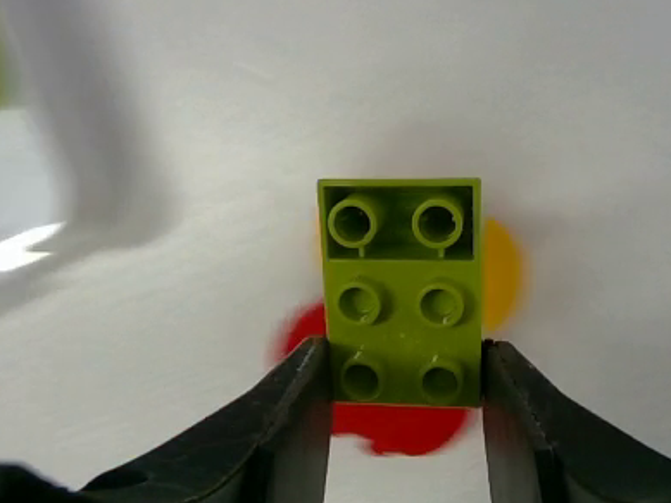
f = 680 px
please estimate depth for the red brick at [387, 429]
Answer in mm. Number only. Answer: 200
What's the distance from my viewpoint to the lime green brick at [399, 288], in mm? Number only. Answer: 130
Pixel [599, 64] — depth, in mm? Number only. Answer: 209
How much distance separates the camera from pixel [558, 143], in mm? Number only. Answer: 213
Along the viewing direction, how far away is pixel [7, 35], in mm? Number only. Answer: 246
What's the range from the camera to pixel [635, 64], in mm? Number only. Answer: 207
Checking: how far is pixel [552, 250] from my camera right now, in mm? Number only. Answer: 215
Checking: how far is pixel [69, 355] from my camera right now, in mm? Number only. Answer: 252
